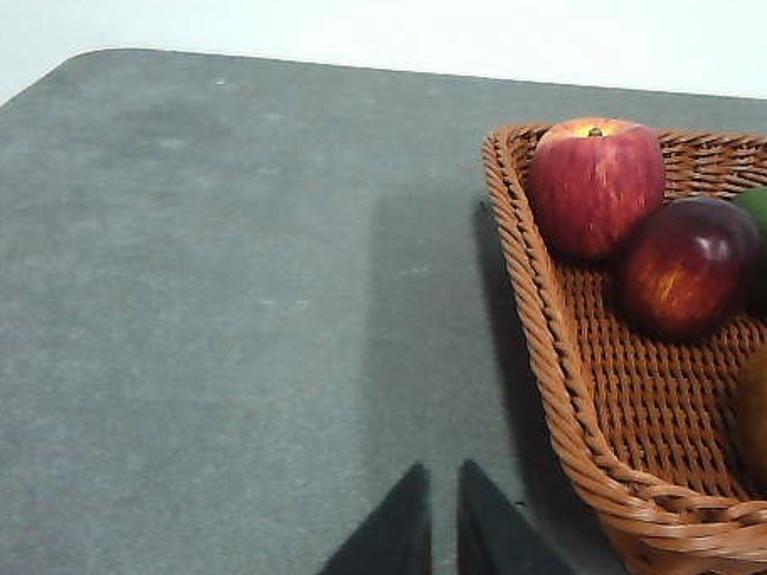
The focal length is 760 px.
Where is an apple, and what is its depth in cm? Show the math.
Pixel: (597, 179)
Endpoints: (596, 118), (596, 258)
Span in pixels = 258 - 118 = 140 px
Actual span ≈ 7.1 cm
Distance from the camera = focal length · actual span / span in pixels = 760 · 7.1 / 140 = 38.5 cm
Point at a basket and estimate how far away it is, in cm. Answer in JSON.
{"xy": [636, 406], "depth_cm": 30.9}
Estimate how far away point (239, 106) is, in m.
0.587
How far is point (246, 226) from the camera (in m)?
0.427
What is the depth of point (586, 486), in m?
0.203
